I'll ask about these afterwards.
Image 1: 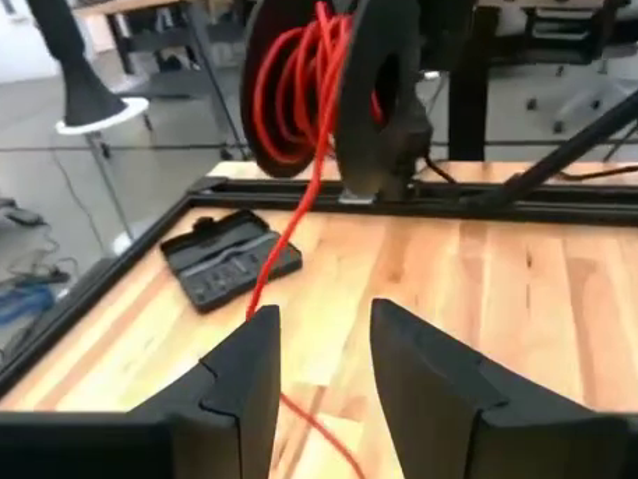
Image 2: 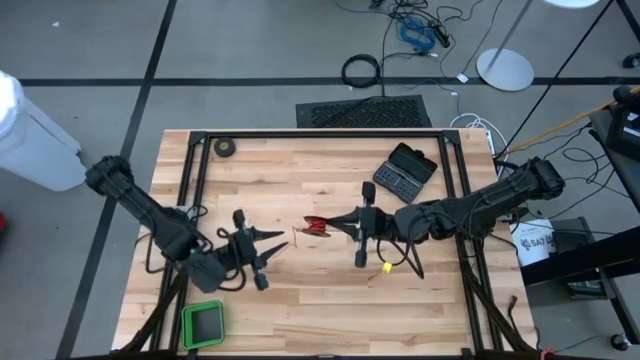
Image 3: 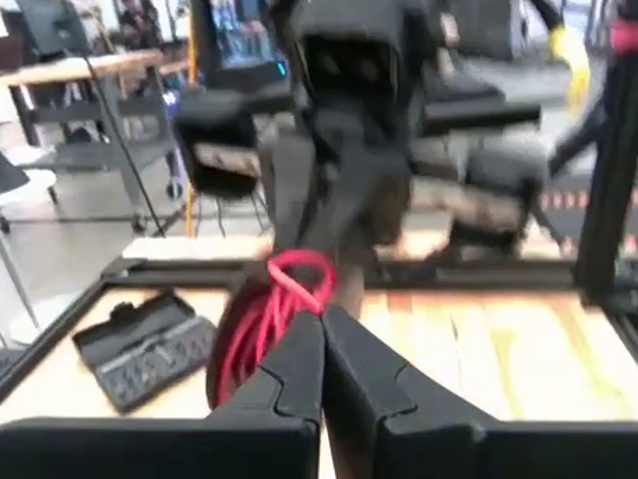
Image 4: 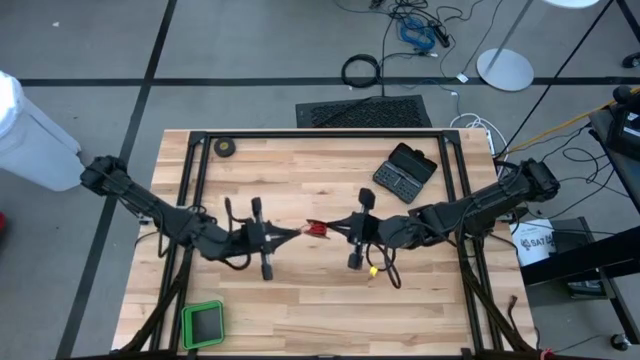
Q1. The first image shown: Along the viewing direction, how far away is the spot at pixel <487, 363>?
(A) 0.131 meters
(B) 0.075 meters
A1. (B)

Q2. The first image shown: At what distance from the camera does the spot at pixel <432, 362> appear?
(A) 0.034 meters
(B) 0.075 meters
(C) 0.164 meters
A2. (B)

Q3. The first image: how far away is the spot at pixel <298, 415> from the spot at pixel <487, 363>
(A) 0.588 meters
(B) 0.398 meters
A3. (B)

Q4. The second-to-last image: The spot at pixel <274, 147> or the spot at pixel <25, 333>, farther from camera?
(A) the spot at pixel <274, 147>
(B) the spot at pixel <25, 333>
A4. (B)

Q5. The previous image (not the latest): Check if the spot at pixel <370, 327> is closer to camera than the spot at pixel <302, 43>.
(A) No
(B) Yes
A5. (A)

